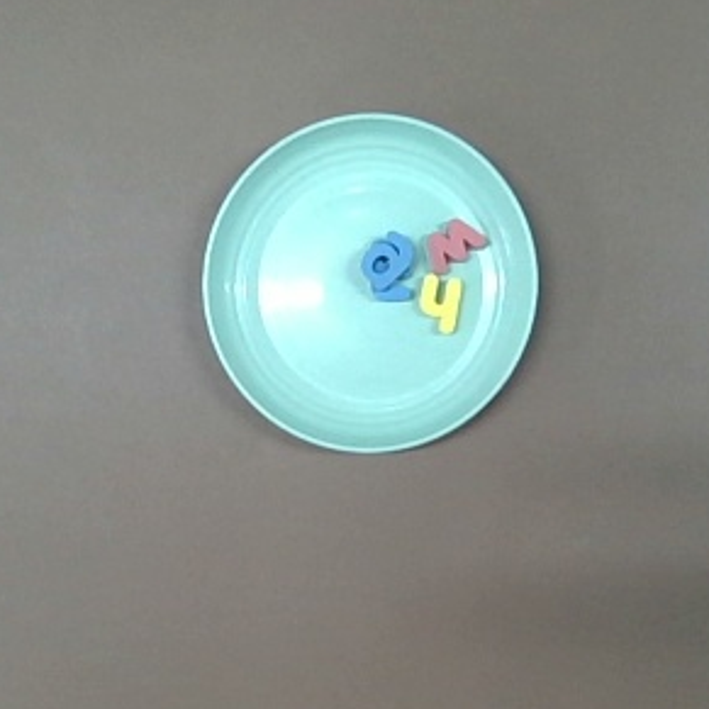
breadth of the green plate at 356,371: 198 millimeters
